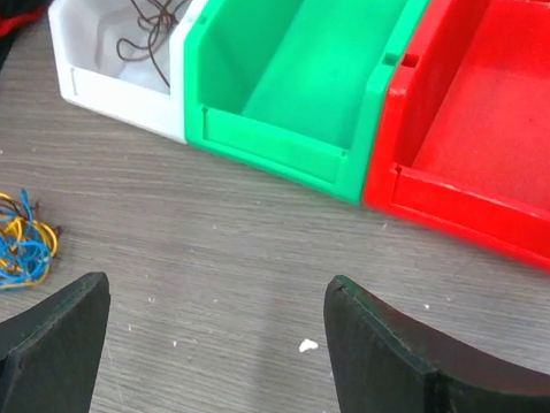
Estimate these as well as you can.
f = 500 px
Q: To centre the red bin near column 545, row 153 in the photo, should the camera be panned left or right?
A. left B. right
A: B
Q: A card covers exactly one half of the image, right or left. Which half must it be if the red bin near column 545, row 153 is showing?
A. right B. left
A: B
